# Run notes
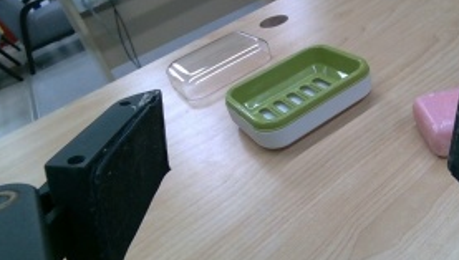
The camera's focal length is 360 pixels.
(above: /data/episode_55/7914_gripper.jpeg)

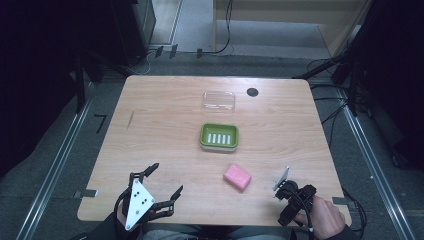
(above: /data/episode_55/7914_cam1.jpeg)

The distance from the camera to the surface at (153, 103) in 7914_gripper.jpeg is 9.6 centimeters.
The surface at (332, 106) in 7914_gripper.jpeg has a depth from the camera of 32.0 centimeters.
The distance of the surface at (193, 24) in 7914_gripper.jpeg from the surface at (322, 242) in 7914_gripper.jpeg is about 148.3 centimeters.
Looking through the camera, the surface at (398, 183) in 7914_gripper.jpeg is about 25.7 centimeters away.
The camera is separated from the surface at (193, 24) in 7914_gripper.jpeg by 160.4 centimeters.
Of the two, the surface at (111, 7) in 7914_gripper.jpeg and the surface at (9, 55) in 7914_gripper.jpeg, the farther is the surface at (9, 55) in 7914_gripper.jpeg.
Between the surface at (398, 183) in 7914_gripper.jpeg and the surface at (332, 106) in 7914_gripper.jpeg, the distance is 9.3 centimeters.
